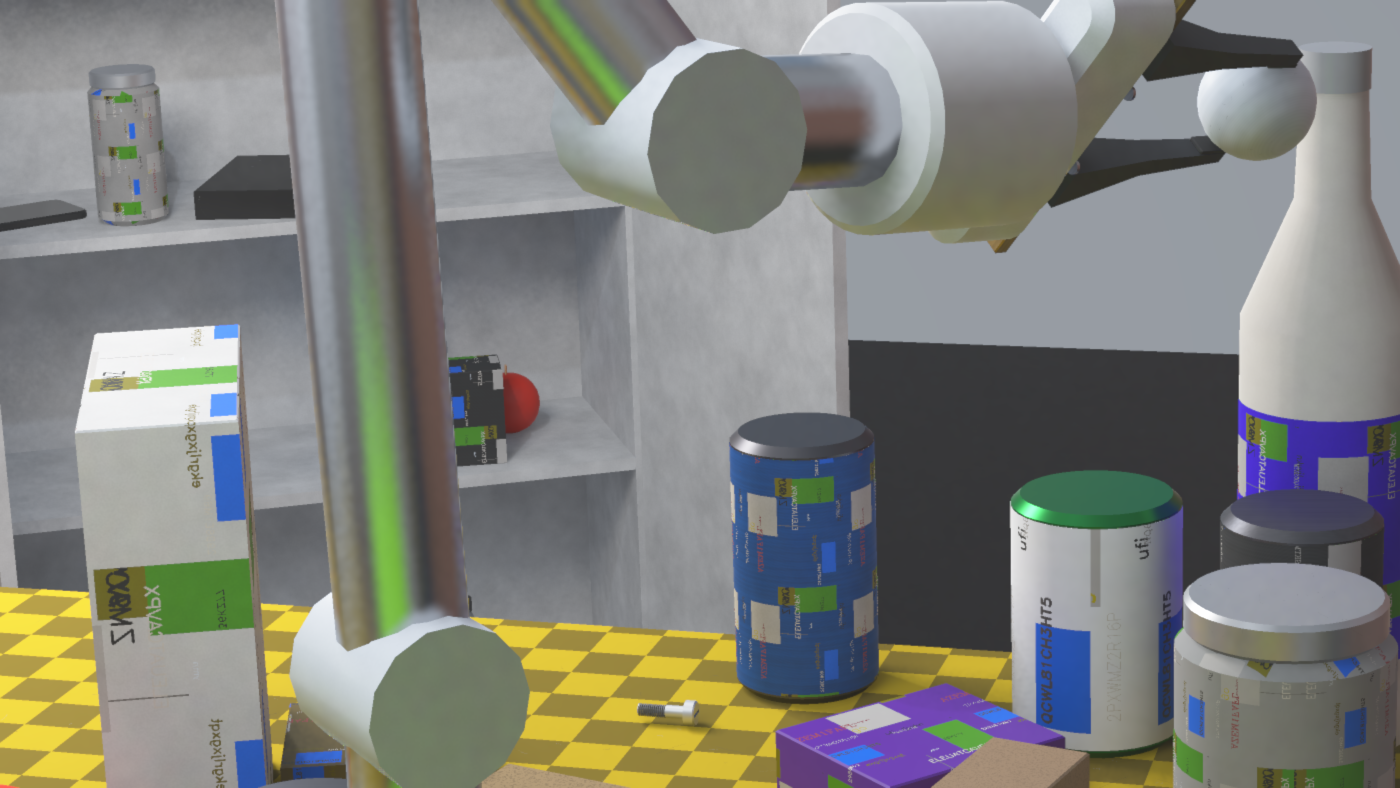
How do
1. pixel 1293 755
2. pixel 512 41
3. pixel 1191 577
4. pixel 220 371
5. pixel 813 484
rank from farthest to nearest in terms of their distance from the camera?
pixel 1191 577
pixel 512 41
pixel 813 484
pixel 220 371
pixel 1293 755

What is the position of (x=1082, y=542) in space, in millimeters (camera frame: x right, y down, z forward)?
(162, 63, 1326)

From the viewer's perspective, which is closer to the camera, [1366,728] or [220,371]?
[1366,728]

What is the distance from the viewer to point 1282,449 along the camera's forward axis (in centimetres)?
131.9

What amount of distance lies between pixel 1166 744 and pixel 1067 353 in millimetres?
4360

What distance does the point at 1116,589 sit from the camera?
1.33 meters

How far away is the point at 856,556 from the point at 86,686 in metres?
0.37

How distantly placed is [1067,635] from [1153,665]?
0.04 meters

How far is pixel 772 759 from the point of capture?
1366mm

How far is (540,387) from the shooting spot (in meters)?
3.39

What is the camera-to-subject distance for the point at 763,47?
2834mm

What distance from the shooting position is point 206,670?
47.51 inches

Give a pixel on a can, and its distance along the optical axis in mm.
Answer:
[1096, 608], 1332 mm

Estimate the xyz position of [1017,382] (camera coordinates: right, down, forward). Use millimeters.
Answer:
(558, -20, 5515)

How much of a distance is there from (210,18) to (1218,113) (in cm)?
227.4

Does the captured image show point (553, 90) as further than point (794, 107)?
Yes

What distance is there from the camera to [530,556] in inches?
135.10

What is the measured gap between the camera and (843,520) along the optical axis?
4.615 feet
